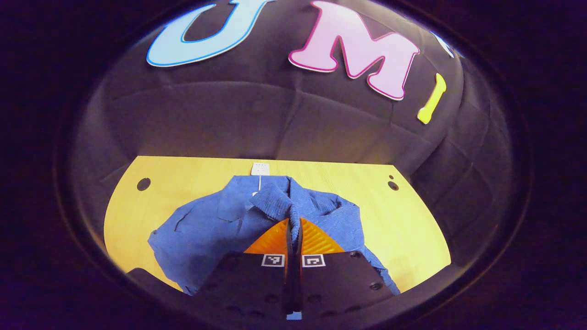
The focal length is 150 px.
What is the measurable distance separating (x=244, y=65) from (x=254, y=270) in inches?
14.01

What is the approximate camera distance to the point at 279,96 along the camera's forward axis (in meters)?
0.29

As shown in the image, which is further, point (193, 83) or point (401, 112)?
point (401, 112)

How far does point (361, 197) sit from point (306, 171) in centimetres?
19.3

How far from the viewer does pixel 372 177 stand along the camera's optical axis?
1.596 feet

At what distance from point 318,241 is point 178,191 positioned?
0.40 meters

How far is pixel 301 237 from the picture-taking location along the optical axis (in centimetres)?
10.6

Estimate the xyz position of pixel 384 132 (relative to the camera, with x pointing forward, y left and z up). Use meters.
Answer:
(0.412, -0.305, 0.139)

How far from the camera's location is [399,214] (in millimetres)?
362

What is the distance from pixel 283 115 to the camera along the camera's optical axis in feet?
1.11

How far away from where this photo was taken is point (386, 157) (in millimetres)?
494

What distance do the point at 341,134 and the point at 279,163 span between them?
0.21m

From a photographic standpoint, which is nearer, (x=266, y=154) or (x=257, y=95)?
(x=257, y=95)

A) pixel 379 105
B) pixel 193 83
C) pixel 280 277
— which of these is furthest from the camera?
pixel 379 105

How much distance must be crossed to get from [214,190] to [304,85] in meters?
0.37

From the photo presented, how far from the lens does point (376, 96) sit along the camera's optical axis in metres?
0.31

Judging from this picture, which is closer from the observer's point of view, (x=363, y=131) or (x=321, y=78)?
(x=321, y=78)

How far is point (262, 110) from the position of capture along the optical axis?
317 mm

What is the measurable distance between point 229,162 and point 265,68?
1.033ft

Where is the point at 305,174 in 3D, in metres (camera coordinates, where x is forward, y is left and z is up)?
(0.435, -0.033, -0.020)

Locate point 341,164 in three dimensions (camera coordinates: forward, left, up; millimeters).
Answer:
(506, -170, 19)

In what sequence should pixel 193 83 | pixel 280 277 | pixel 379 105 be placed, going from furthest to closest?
pixel 379 105
pixel 193 83
pixel 280 277

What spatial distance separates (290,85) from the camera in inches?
10.86
